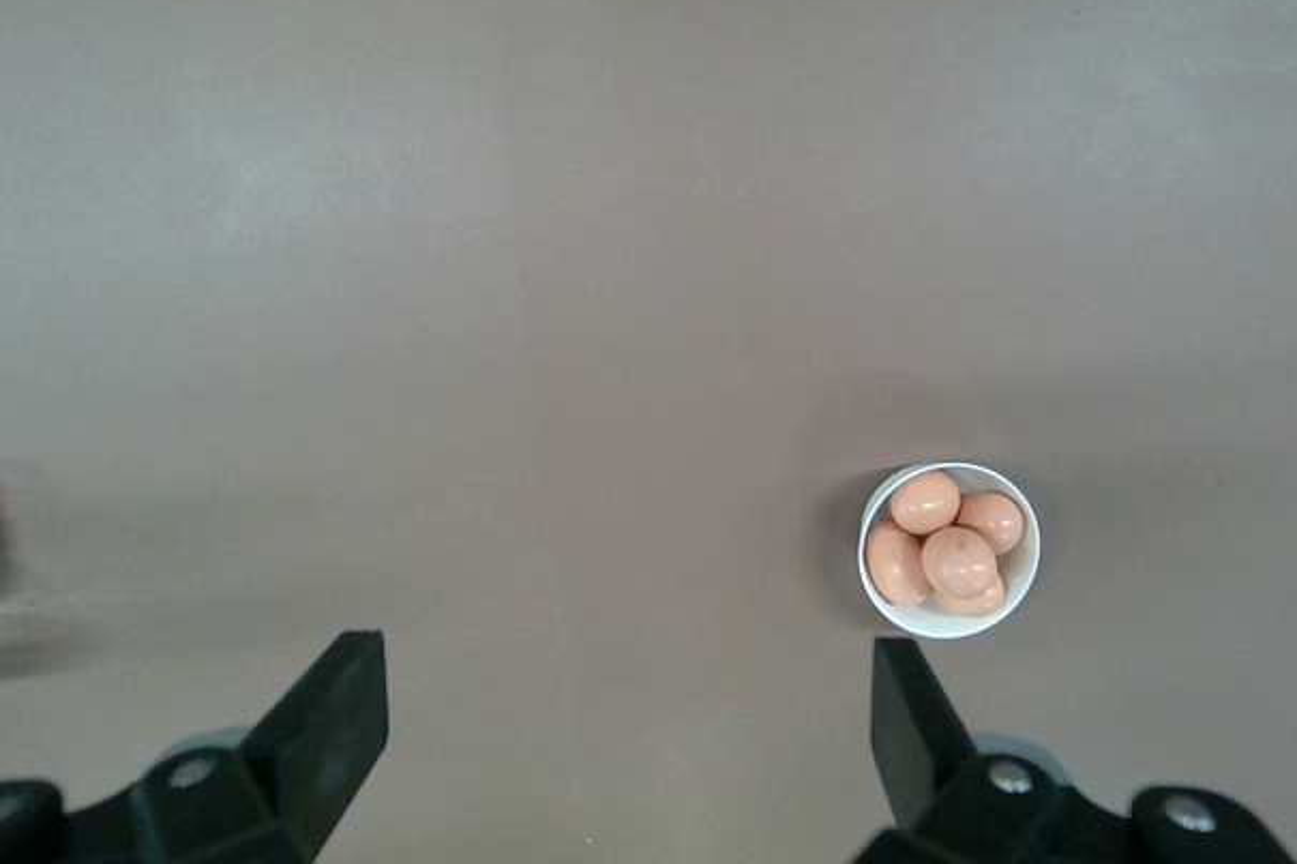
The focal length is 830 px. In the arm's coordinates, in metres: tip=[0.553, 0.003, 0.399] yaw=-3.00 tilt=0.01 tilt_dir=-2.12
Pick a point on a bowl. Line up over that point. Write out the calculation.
Bowl: pixel (922, 618)
Spot straight below the gripper: (664, 380)
Error right in the image ≈ 0.167 m
Error up in the image ≈ -0.156 m
Image right, in the arm's axes = (cos(yaw), sin(yaw)) = (cos(-3.00), sin(-3.00)) = (-0.990, -0.141)
Image up, in the arm's axes = (-sin(yaw), cos(yaw)) = (0.141, -0.990)
Move = error right * image right + error up * image up = 0.167 * (-0.990, -0.141) + (-0.156) * (0.141, -0.990) = (-0.187, 0.131) m
Goal = tip + move = (0.553, 0.003) + (-0.187, 0.131) = (0.366, 0.134) m
Length of the move = sqrt((-0.187)^2 + 0.131^2) = 0.228 m
Lined up before moving (within 0.02 m)? 0.228 >= 0.02, so no
